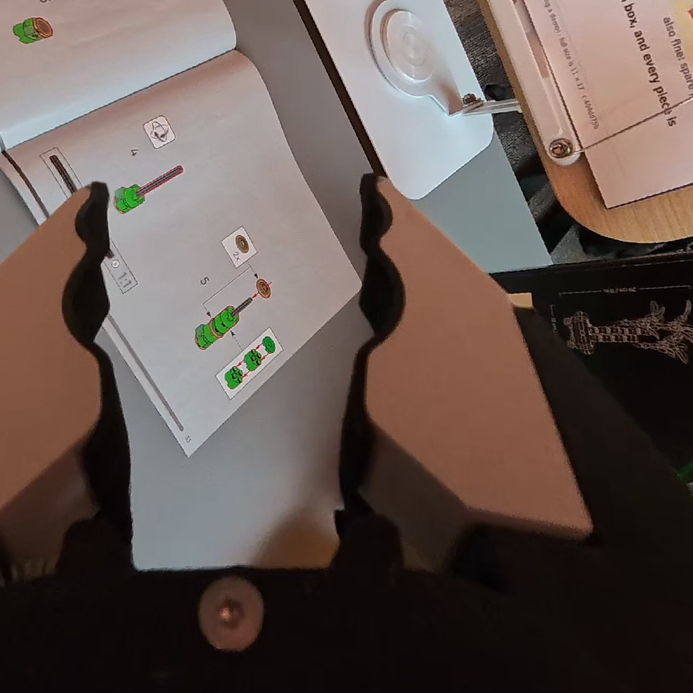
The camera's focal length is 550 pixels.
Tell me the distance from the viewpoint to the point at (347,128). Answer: 40.2 cm
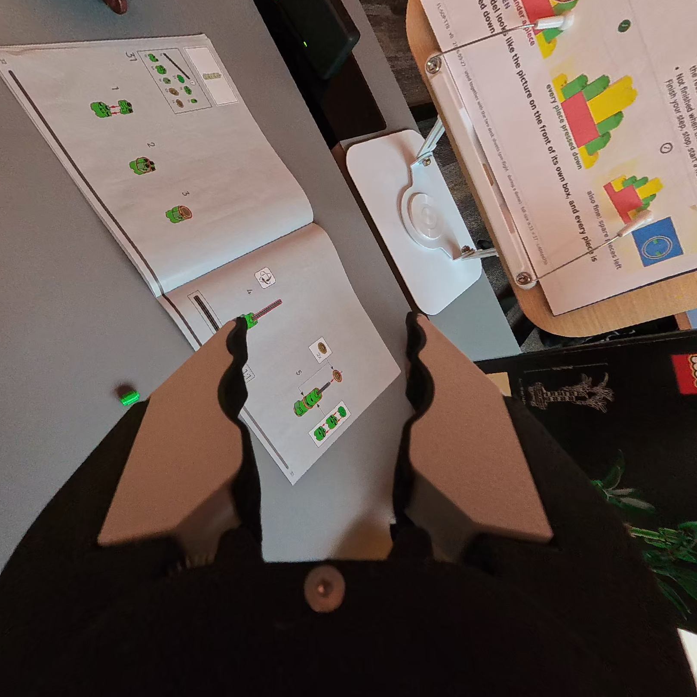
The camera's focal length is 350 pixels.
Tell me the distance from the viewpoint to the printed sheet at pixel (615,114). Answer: 26.5 cm
